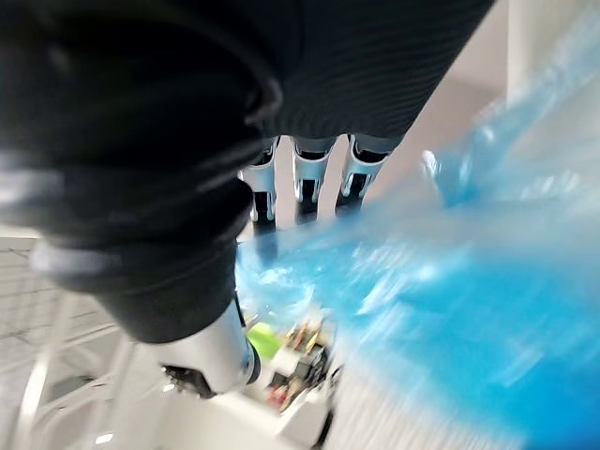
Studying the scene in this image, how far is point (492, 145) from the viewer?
0.15 meters

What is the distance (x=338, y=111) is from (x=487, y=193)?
11.3 centimetres

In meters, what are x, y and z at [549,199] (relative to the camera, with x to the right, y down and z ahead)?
(0.116, -0.017, 0.126)

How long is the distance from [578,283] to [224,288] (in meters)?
0.12

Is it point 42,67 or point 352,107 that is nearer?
point 42,67

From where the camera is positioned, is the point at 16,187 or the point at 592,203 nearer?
the point at 16,187

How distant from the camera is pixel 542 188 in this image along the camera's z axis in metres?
0.13

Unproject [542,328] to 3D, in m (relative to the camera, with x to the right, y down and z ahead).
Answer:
(0.090, 0.033, 0.100)

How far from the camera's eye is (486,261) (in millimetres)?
114

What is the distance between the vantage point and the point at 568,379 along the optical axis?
0.09 m

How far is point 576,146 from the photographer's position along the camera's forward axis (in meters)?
0.14

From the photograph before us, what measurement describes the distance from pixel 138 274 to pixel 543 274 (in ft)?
0.45

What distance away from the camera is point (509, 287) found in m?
0.11

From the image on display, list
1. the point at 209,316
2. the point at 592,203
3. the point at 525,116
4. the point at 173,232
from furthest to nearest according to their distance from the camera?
the point at 525,116 > the point at 592,203 > the point at 209,316 > the point at 173,232

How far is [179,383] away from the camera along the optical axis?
0.12m

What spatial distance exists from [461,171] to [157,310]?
0.508ft

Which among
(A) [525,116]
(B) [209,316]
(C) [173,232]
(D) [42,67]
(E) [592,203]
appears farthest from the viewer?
(A) [525,116]

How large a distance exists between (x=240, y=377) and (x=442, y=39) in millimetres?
141

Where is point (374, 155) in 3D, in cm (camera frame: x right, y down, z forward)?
(3.3, -3.3, 11.2)

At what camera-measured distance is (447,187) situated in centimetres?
14.7

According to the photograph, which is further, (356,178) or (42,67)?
(356,178)

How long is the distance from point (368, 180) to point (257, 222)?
2.41 inches

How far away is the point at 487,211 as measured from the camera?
0.13 m
